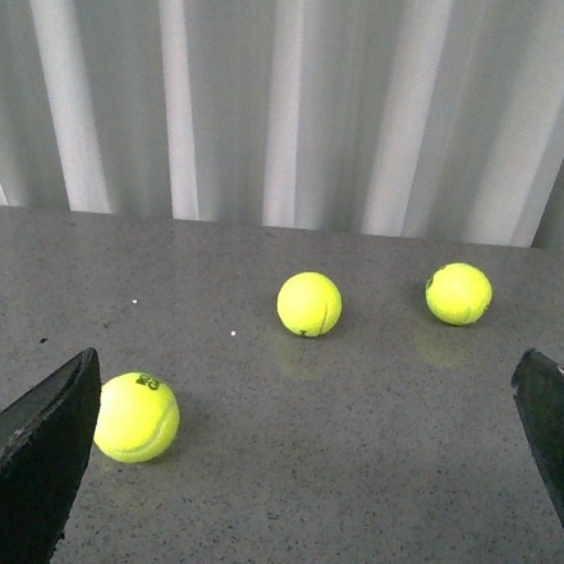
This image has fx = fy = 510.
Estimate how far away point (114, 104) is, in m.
0.684
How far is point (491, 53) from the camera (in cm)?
62.1
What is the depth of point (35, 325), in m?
0.527
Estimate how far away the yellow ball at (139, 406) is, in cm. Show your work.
Actual size ~ 6.5 cm
Endpoints: (131, 464), (145, 374)
Size in pixels = sqrt((145 - 131)**2 + (464 - 374)**2) = 91 px
Depth = focal length * actual size / size in pixels = 510 * 6.5 / 91 = 36.4 cm
